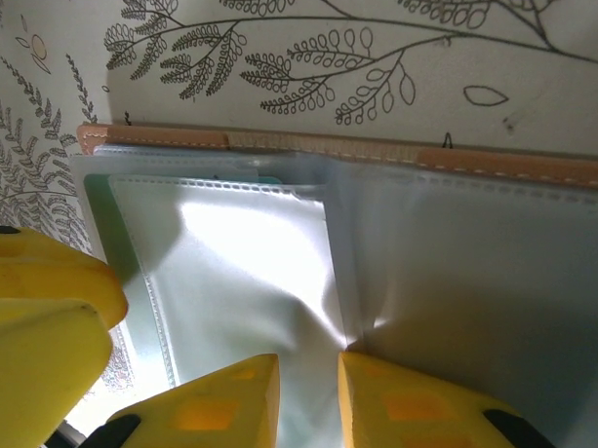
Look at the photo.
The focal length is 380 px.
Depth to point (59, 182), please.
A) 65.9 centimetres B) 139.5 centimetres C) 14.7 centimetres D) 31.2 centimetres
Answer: C)
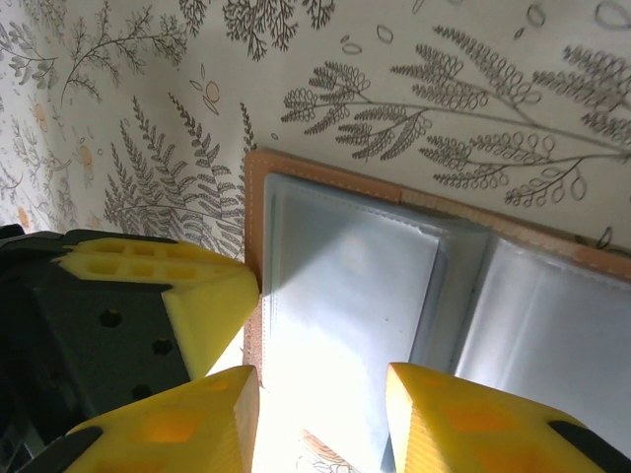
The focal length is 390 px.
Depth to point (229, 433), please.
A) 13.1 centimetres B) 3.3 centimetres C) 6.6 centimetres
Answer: C)
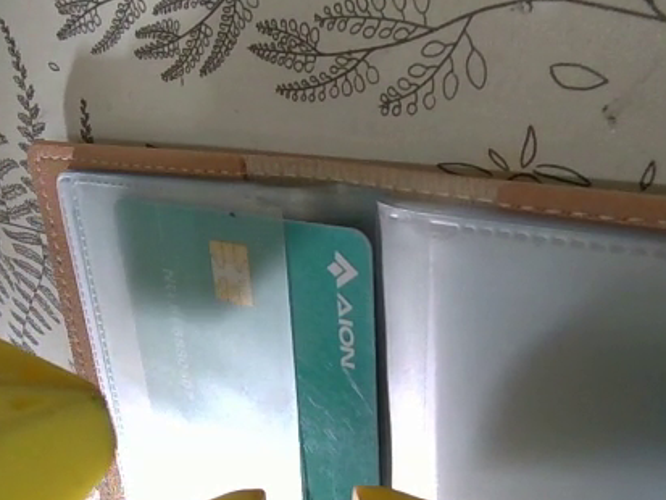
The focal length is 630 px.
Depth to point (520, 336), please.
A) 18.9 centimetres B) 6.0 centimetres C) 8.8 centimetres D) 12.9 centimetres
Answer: C)
